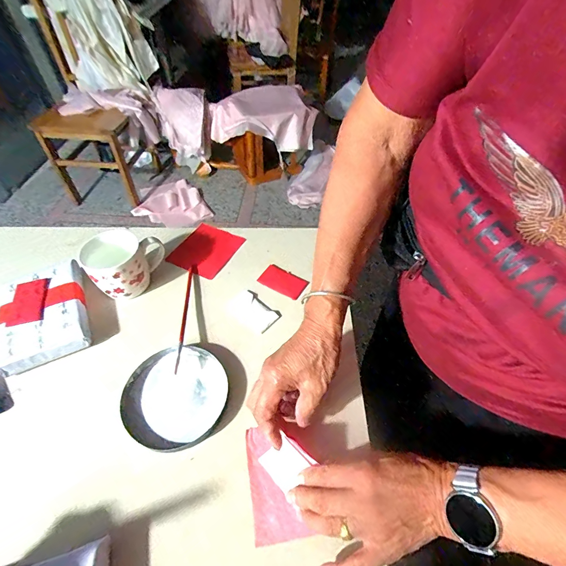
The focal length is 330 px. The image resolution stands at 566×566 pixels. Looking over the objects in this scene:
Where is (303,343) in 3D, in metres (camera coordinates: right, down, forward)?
(0.022, 0.064, 0.346)

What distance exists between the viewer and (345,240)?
341mm

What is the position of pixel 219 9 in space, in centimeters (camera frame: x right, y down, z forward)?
(-39.4, -168.9, 201.4)

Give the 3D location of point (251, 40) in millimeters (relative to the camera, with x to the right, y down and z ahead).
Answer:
(-195, -1491, 2005)

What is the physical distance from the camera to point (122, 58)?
1.434 metres

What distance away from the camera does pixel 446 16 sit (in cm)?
22.1

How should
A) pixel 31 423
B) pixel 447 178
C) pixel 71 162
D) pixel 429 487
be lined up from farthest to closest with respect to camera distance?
pixel 71 162
pixel 31 423
pixel 429 487
pixel 447 178

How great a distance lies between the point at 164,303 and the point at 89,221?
54.61 inches

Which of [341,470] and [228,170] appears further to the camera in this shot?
[228,170]

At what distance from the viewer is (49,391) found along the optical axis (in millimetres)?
428

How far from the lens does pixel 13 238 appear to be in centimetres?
60.4

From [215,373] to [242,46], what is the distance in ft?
7.338

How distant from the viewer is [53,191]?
174.7 centimetres

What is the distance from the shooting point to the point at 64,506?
343mm

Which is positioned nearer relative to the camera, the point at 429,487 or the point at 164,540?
the point at 429,487

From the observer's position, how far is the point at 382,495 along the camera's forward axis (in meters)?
0.290

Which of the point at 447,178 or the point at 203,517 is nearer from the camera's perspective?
the point at 447,178

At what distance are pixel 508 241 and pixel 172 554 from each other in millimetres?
411

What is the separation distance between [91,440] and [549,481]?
1.508 feet

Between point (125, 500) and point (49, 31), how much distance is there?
1883 mm

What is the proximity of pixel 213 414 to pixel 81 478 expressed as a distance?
15.5 cm

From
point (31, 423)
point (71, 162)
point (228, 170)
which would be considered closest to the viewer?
point (31, 423)

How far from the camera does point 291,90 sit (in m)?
1.893
